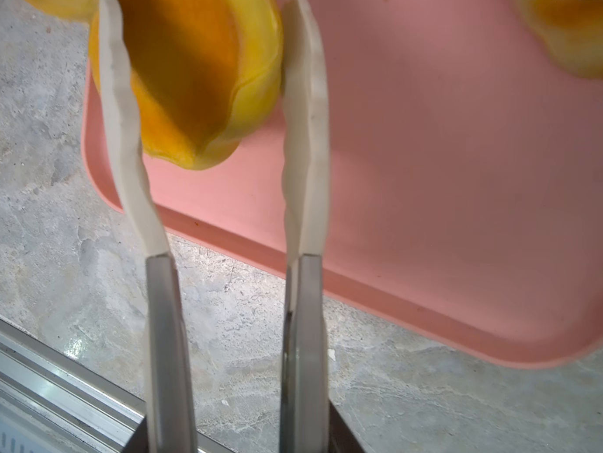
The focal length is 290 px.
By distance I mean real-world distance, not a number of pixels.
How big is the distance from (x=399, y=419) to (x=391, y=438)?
13 millimetres

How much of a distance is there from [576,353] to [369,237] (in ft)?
0.308

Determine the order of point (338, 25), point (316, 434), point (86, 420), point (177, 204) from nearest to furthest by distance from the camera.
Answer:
point (316, 434), point (338, 25), point (177, 204), point (86, 420)

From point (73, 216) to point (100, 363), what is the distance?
109mm

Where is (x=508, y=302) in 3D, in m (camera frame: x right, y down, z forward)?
(0.094, 0.034, 0.161)

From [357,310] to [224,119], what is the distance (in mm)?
120

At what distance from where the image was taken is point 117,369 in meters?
0.197

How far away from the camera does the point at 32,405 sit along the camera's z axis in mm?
210

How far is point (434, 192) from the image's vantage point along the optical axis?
0.504 ft

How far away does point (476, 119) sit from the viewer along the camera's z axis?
146mm

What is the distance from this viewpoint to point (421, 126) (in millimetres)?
148

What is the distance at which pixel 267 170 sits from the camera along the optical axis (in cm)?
15.7

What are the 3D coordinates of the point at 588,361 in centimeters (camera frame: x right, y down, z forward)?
(13.1, 5.9, 16.7)

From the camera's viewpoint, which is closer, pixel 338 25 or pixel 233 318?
pixel 338 25

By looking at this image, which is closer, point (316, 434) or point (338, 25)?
point (316, 434)

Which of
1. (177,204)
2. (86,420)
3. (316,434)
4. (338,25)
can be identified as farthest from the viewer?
(86,420)

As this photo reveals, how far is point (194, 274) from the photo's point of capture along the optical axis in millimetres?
176

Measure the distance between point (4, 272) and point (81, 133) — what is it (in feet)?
0.437

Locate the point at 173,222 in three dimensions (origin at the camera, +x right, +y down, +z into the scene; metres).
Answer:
(-0.074, -0.002, 0.160)

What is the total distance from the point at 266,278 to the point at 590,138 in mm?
148

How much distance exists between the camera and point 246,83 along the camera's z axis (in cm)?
9.6

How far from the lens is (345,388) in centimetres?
18.1

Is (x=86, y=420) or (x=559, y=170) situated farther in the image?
(x=86, y=420)
